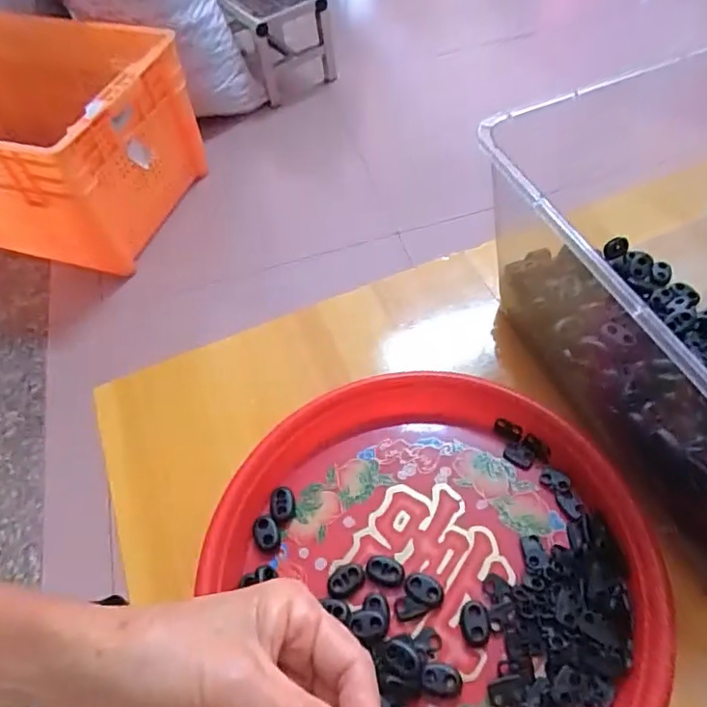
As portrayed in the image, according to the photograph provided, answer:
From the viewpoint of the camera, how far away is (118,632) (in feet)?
0.798

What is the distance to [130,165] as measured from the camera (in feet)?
3.756

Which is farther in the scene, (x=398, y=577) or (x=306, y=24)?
(x=306, y=24)

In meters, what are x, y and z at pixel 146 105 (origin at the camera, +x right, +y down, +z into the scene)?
(-0.407, -0.488, 1.137)

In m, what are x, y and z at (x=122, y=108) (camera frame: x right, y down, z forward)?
(-0.428, -0.456, 1.078)

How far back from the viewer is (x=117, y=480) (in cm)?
45.0

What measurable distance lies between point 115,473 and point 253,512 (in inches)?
6.23

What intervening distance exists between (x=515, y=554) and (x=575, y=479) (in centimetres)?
5.8

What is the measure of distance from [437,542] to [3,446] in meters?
0.908

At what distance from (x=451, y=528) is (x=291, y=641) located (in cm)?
12.6

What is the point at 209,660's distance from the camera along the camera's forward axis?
0.749 ft

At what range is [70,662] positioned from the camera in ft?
0.788

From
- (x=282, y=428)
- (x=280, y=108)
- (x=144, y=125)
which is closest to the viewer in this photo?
(x=282, y=428)

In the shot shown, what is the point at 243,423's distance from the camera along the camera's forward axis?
46.2 cm

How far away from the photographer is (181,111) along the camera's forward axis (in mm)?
1217

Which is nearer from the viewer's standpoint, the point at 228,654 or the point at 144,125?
the point at 228,654

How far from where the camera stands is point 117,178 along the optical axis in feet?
3.765

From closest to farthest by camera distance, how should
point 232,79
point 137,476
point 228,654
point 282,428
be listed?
1. point 228,654
2. point 282,428
3. point 137,476
4. point 232,79

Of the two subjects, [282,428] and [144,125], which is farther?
[144,125]

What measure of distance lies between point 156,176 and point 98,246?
321 millimetres

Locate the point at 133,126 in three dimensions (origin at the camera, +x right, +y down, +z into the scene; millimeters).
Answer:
(-426, -440, 1125)

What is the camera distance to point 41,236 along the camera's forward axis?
1.404 meters

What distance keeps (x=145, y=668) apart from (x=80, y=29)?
1.404m
